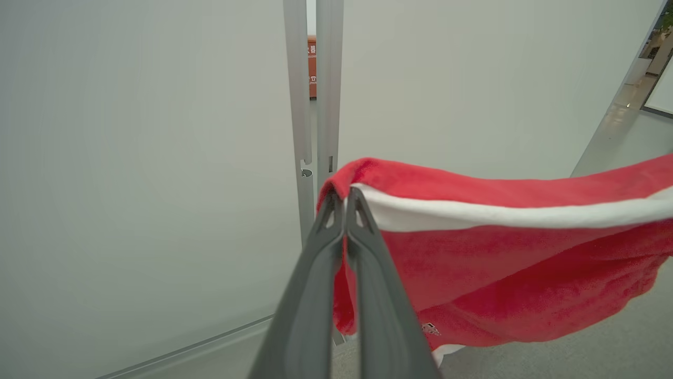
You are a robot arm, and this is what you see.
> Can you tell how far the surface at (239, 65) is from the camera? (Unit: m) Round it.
around 0.35 m
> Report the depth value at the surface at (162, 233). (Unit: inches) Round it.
around 17 in
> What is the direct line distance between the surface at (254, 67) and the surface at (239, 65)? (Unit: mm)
around 20 mm
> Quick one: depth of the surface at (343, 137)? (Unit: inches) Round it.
around 18 in
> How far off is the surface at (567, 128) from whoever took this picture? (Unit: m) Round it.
around 0.70 m
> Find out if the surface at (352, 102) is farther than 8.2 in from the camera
yes
